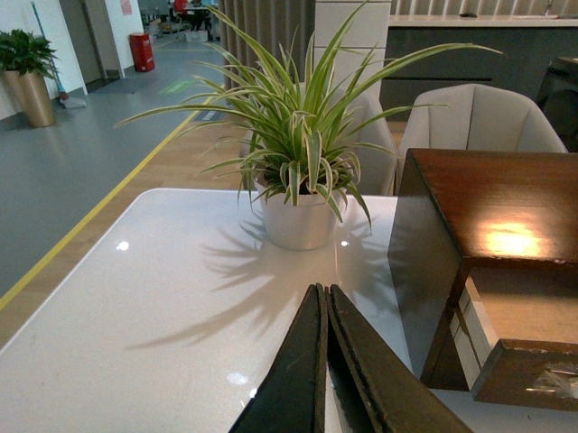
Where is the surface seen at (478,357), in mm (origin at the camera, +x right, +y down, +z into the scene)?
(154, 110, 290)

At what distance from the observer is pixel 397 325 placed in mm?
508

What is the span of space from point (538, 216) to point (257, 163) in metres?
0.40

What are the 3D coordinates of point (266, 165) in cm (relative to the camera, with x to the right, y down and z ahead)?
(-3.4, -8.9, 57.3)

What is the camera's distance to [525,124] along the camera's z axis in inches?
39.60

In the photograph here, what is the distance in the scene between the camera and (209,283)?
1.928 feet

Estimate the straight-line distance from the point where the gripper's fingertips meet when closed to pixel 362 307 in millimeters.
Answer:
463

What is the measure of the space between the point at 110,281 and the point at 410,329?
0.47 meters

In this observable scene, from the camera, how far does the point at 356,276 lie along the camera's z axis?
598 mm

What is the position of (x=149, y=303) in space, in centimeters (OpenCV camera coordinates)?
(-21.3, 12.6, 55.1)

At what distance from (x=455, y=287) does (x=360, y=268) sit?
0.956 ft

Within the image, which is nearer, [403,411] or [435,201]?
[403,411]

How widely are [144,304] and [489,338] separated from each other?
1.530ft

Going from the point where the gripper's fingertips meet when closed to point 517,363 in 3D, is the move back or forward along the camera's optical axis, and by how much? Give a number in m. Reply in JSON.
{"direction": "forward", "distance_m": 0.159}

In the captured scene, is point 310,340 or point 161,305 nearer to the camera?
point 310,340

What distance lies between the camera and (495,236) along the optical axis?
333 millimetres

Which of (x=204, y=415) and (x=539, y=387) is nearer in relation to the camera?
(x=539, y=387)

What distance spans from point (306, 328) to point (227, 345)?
44.0 cm

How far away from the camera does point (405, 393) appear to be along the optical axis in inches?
2.42

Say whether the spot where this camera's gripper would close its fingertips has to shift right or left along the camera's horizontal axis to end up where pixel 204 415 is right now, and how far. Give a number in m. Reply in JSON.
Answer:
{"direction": "left", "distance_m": 0.105}

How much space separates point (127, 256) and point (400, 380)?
66.4cm

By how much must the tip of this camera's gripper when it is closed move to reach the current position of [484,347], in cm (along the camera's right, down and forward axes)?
(14.3, 8.0, 17.8)

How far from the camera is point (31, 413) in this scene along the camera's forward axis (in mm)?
408

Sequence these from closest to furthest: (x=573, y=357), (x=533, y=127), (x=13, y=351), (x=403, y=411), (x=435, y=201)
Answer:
(x=403, y=411), (x=573, y=357), (x=435, y=201), (x=13, y=351), (x=533, y=127)

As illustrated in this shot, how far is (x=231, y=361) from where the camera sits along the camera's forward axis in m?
0.46

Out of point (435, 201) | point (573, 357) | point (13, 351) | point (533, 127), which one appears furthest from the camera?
point (533, 127)

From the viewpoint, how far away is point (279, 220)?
61.9 cm
